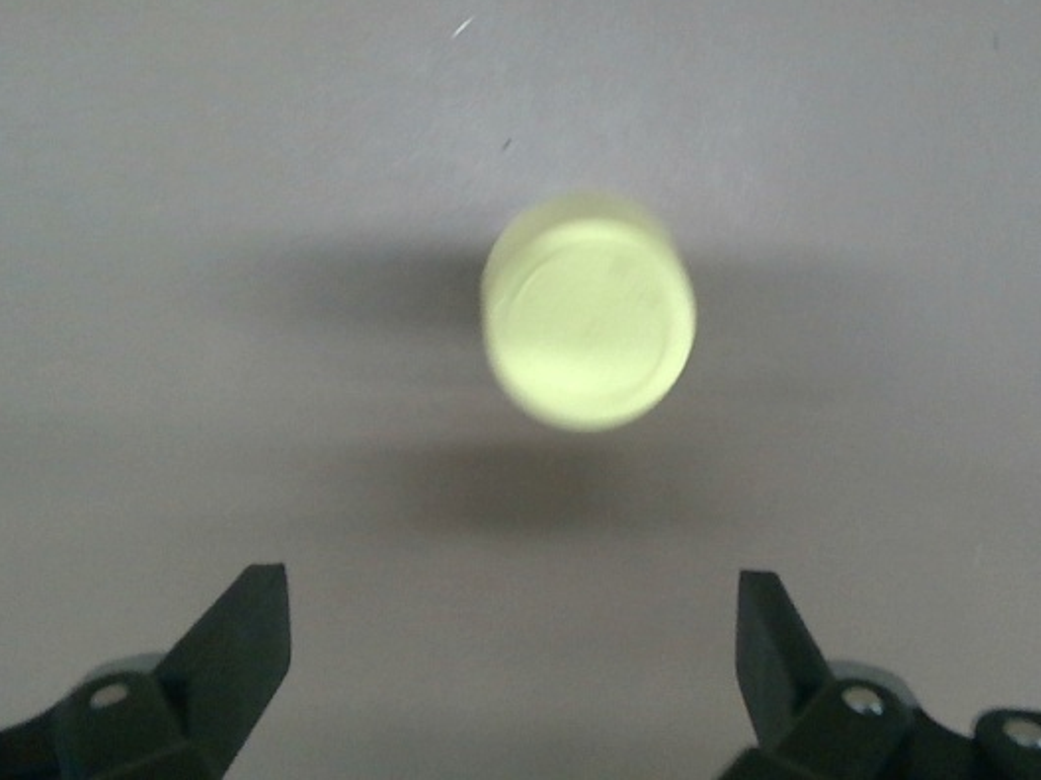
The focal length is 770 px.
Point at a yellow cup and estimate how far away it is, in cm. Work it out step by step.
Location: (587, 295)
Endpoints: (482, 312), (694, 312)
Size in pixels = 694 - 482 = 212 px
Real size ≈ 5.7 cm
Distance = focal length × real size / size in pixels = 770 × 5.7 / 212 = 20.7 cm
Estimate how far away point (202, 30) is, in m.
0.27
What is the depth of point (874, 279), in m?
0.29
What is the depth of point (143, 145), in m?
0.28
